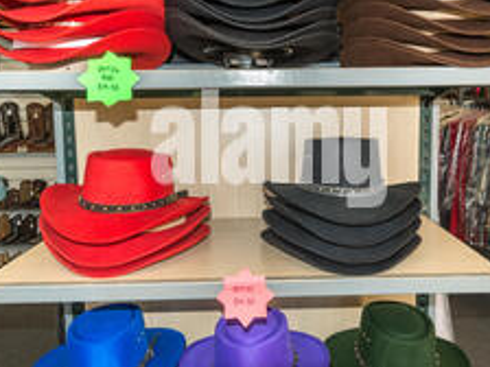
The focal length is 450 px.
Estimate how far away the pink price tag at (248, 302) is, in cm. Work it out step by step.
Edges: (261, 275), (242, 326)
Real size ≈ 12.2 cm
Size in pixels = √((261 - 242)² + (326 - 275)²) = 54 px
Distance = focal length × real size / size in pixels = 450 × 12.2 / 54 = 101.7 cm
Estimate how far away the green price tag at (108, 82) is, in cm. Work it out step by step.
Edges: (78, 78), (138, 78)
Real size ≈ 12.6 cm
Size in pixels = 138 - 78 = 60 px
Distance = focal length × real size / size in pixels = 450 × 12.6 / 60 = 94.5 cm
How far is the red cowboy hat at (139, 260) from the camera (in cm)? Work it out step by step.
Edges: (43, 242), (209, 233)
Real size ≈ 39.9 cm
Size in pixels = √((209 - 43)² + (242 - 233)²) = 166 px
Distance = focal length × real size / size in pixels = 450 × 39.9 / 166 = 108.2 cm
